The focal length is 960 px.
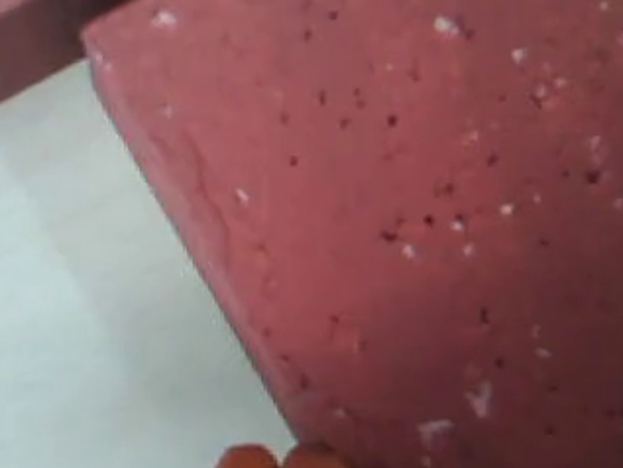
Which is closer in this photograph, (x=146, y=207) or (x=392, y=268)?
(x=392, y=268)

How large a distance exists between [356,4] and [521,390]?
51 millimetres

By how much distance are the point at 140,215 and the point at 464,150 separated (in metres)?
0.06

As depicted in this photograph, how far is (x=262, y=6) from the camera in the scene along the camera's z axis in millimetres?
114

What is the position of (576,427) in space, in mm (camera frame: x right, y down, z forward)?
(33, 24, 121)

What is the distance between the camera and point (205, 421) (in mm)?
160

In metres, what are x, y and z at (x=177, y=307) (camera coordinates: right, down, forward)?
(-0.022, 0.012, 0.159)

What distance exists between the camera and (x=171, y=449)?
6.23 inches

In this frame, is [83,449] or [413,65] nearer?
[413,65]

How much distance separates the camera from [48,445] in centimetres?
15.4

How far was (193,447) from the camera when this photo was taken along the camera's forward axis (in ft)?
0.52

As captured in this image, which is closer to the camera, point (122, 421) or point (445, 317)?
point (445, 317)

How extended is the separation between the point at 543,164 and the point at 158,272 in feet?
0.22

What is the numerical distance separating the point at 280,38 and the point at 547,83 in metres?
0.03

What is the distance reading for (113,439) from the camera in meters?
0.16

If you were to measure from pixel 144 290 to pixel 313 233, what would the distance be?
0.172ft

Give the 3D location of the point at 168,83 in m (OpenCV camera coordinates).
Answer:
(-0.017, -0.017, 0.112)

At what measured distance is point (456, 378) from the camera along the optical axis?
11.8cm

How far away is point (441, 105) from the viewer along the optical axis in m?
0.12

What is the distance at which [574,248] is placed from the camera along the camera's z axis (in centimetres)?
12.2

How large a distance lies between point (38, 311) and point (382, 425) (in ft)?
0.22
